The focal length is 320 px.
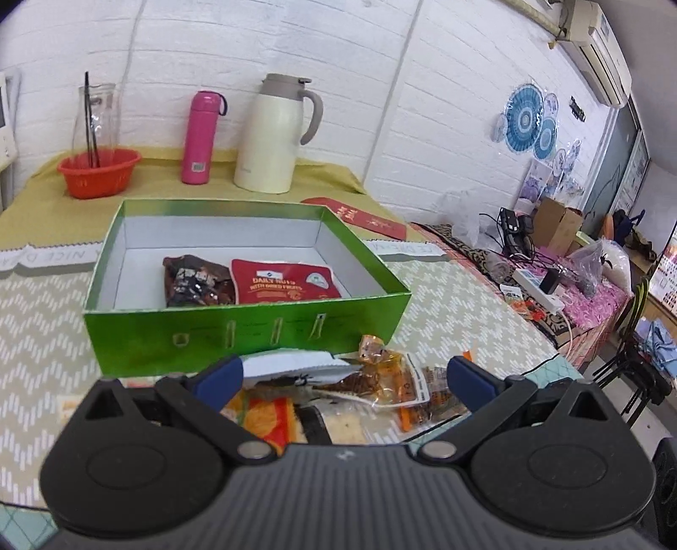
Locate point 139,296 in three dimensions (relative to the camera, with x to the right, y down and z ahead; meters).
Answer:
(-0.213, 0.015, 0.271)

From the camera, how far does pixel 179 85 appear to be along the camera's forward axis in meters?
0.503

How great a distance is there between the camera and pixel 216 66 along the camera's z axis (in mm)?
520

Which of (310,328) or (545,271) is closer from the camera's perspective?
(310,328)

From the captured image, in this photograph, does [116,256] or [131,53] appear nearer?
[116,256]

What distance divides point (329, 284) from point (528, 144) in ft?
4.125

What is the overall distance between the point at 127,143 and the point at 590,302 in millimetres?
1563

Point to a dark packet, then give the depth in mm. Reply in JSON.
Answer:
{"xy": [196, 285], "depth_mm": 282}

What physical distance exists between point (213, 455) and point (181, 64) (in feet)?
2.391

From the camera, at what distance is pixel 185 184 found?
57.1cm

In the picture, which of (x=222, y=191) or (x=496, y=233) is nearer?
(x=222, y=191)

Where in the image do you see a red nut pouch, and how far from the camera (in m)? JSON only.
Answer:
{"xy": [286, 287], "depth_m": 0.328}

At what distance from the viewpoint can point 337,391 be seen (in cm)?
23.9

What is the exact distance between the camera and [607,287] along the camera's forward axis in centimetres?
126.3

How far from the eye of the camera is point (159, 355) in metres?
0.200

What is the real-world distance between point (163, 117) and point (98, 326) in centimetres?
58.1

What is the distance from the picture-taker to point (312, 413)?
0.708 feet

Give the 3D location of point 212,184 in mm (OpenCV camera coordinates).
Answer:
(-294, -208, 610)

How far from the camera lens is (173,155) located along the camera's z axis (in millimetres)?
579
